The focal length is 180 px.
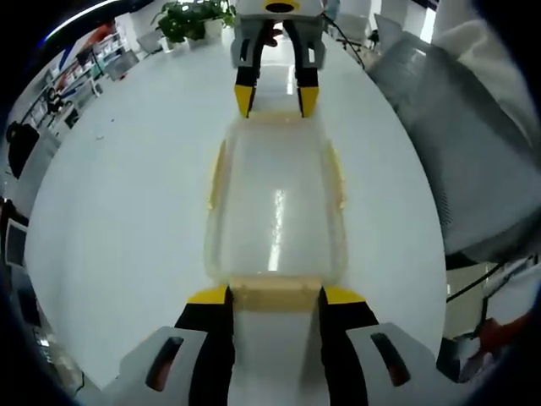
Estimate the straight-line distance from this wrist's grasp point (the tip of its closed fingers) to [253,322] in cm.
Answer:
4.2

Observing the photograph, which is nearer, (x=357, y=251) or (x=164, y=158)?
(x=357, y=251)

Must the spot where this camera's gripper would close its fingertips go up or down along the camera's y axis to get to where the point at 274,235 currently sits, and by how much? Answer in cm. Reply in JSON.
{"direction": "up", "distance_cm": 2.5}

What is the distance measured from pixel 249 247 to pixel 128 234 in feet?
0.437

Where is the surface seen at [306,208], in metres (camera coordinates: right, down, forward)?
(0.027, 0.004, 0.152)

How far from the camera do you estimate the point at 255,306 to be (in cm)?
10.9

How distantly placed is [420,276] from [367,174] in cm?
12.0

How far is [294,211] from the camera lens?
151mm

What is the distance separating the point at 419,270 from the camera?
4.82 inches

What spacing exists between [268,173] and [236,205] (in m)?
0.043

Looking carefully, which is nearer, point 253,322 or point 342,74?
point 253,322

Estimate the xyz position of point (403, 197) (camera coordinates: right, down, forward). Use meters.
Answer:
(0.138, -0.007, 0.157)

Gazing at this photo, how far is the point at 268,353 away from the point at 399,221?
6.50 inches

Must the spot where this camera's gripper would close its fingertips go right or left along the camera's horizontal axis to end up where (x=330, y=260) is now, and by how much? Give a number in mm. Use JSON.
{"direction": "right", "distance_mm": 47}

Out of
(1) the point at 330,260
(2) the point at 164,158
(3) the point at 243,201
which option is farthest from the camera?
(2) the point at 164,158

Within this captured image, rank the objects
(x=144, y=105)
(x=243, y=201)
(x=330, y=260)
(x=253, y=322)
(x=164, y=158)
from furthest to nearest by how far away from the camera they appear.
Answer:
1. (x=144, y=105)
2. (x=164, y=158)
3. (x=243, y=201)
4. (x=330, y=260)
5. (x=253, y=322)

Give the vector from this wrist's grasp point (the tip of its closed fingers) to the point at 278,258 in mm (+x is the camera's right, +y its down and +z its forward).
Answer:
(5, -8, 10)

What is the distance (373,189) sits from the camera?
16.1 centimetres

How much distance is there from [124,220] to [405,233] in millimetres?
294

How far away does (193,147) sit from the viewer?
188mm

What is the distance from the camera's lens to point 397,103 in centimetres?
24.9

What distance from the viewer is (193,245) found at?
0.452 feet

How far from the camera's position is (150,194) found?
0.527ft

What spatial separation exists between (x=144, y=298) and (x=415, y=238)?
0.866 feet

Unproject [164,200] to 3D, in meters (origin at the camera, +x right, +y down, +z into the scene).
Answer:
(-0.112, -0.003, 0.157)

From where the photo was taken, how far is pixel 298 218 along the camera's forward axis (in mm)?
149

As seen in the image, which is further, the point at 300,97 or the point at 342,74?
the point at 342,74
